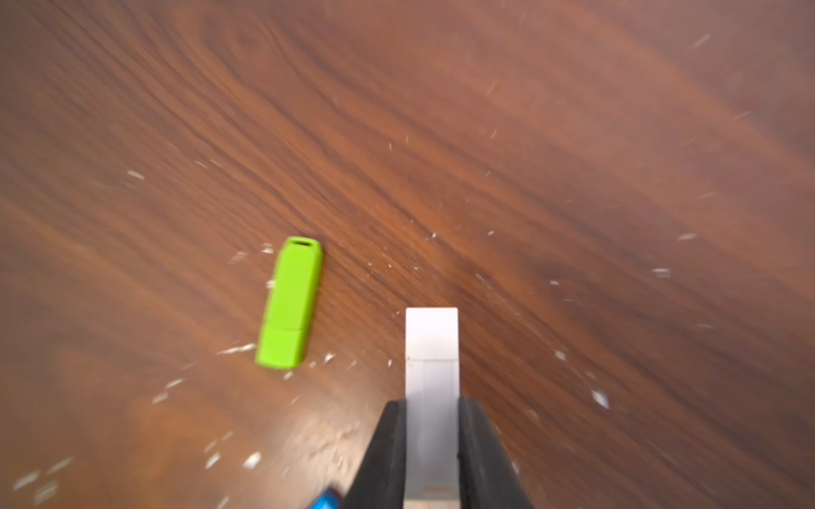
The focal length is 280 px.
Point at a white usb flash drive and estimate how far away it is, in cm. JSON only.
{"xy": [431, 344], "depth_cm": 9.1}
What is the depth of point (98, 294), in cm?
14.6
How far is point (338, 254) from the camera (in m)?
0.148
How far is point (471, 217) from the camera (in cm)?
15.2
